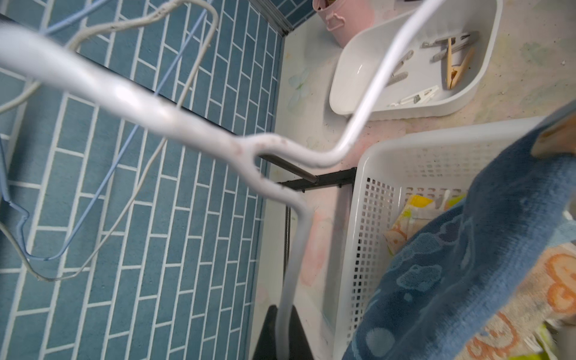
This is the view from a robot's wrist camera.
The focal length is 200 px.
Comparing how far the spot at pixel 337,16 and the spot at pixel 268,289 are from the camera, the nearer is the spot at pixel 337,16.
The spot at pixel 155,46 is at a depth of 43.7 cm.
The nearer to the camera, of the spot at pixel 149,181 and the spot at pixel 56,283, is the spot at pixel 56,283.
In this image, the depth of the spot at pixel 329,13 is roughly 41.7 cm.
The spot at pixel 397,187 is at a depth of 33.1 cm.
